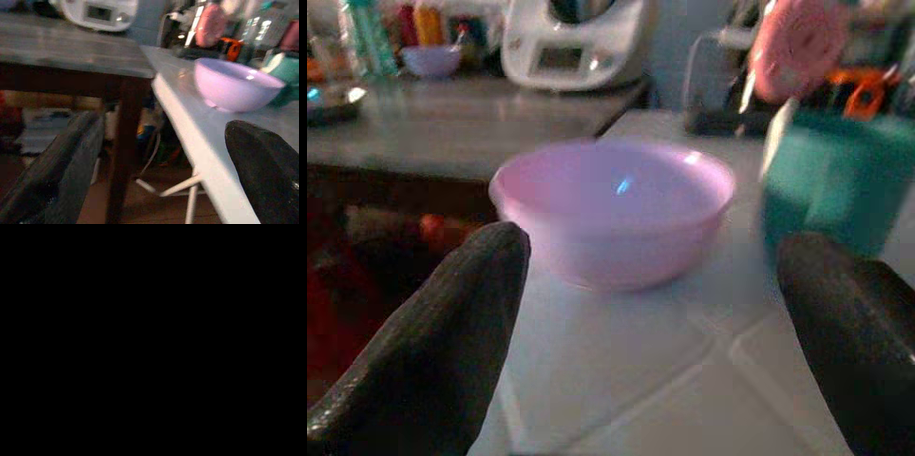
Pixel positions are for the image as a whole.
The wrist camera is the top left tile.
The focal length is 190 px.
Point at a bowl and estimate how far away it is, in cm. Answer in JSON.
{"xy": [236, 84], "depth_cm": 26.3}
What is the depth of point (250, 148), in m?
0.08
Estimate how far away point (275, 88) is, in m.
0.27
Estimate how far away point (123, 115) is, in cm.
49.3
